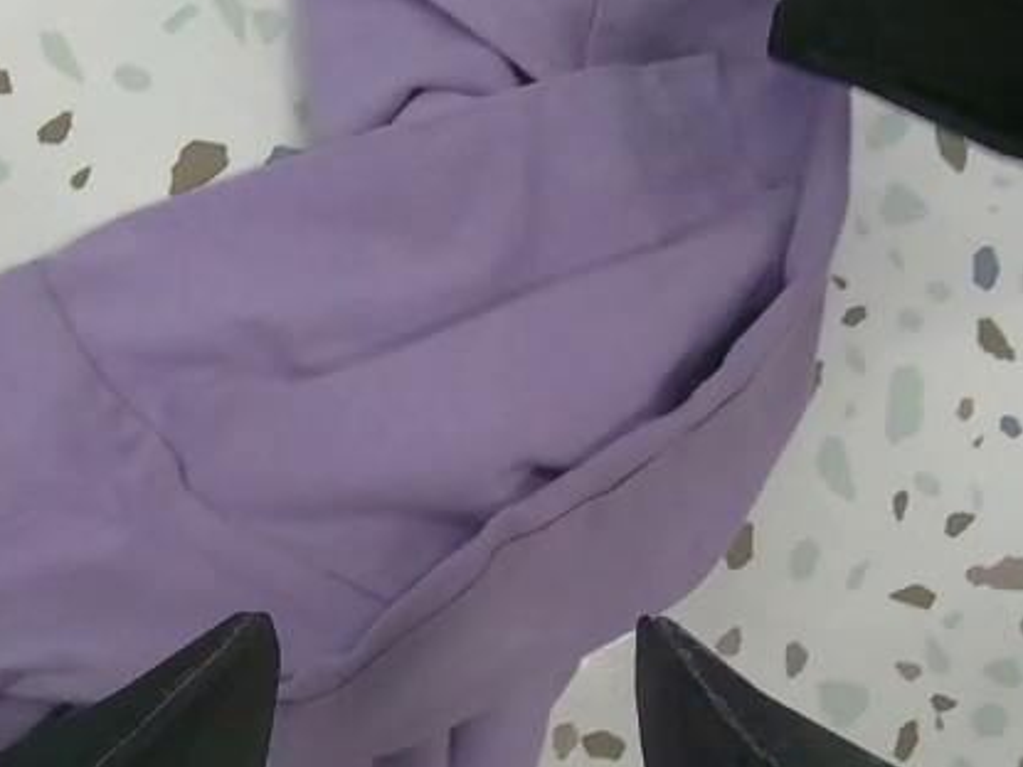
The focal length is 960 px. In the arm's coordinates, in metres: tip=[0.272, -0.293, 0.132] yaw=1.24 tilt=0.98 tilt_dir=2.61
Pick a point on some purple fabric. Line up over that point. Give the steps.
Purple fabric: at (437, 390)
Spot straight below the gripper: (350, 614)
Gap right in the image ≈ 0.019 m
Gap up in the image ≈ 0.056 m
Image right, in the arm's axes = (cos(yaw), sin(yaw)) = (cos(1.24), sin(1.24)) = (0.325, 0.946)
Image up, in the arm's axes = (-sin(yaw), cos(yaw)) = (-0.946, 0.325)
Move = gap right × image right + gap up × image up = 0.019 × (0.325, 0.946) + 0.056 × (-0.946, 0.325) = (-0.047, 0.036) m
New position = tip + move = (0.272, -0.293) + (-0.047, 0.036) = (0.225, -0.257) m
Length of the move = √((-0.047)² + 0.036²) = 0.059 m
Lined up already (within 0.02 m)? 0.059 ≥ 0.02, so no
